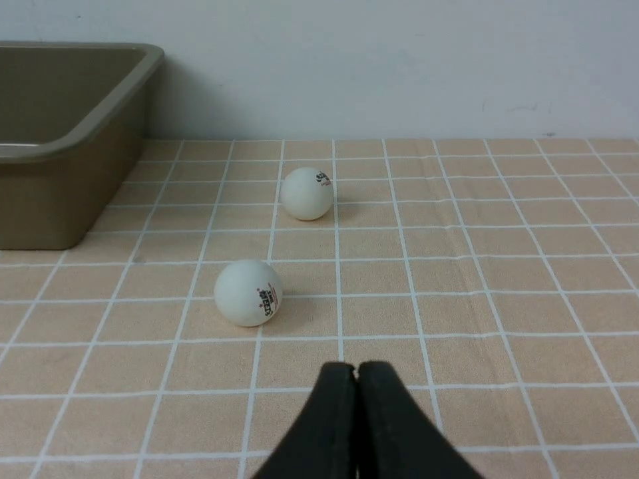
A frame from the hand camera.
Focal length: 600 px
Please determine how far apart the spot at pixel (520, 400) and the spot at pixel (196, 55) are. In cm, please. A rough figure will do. roughly 40cm
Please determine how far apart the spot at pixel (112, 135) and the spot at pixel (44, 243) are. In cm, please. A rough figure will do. roughly 9cm
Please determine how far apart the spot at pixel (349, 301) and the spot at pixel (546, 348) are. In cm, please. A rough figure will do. roughly 12cm
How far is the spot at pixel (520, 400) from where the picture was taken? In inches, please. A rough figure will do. roughly 12in
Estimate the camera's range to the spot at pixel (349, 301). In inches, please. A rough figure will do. roughly 15in
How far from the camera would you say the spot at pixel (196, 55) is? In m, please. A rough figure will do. roughly 0.54m
